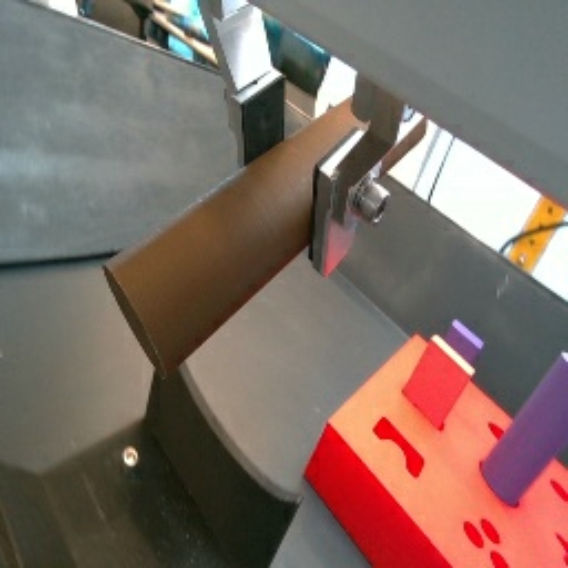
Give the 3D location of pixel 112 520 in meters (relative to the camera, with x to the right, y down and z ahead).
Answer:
(-0.097, 0.104, 0.201)

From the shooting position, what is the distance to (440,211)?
0.535 meters

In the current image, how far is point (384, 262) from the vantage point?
1.875 feet

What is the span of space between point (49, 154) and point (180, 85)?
0.673ft

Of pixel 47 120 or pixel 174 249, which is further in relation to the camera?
pixel 47 120

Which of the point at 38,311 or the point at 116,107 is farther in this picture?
the point at 116,107

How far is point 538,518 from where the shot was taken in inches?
11.36

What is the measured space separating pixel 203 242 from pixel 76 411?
19.7 cm

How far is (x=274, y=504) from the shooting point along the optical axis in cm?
18.5

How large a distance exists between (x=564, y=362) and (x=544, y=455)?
5.7cm

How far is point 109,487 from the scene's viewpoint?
0.213 m

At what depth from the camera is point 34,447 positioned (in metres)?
0.218

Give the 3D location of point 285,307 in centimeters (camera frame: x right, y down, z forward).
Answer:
(1.0, 2.4, 46.1)

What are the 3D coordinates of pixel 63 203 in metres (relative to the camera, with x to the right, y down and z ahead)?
(-0.214, -0.061, 0.343)

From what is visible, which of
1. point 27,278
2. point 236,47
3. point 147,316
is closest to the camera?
point 147,316

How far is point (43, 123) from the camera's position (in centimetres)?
34.2

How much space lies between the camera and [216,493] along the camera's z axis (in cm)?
21.4

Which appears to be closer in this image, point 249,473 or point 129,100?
point 249,473

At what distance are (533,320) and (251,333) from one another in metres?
0.389

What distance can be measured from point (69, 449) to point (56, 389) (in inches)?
1.66

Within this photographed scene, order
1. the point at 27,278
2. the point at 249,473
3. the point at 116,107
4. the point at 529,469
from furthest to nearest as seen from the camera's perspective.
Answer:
the point at 116,107, the point at 27,278, the point at 529,469, the point at 249,473

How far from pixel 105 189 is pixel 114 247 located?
0.049m

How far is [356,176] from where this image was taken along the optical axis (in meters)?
0.112
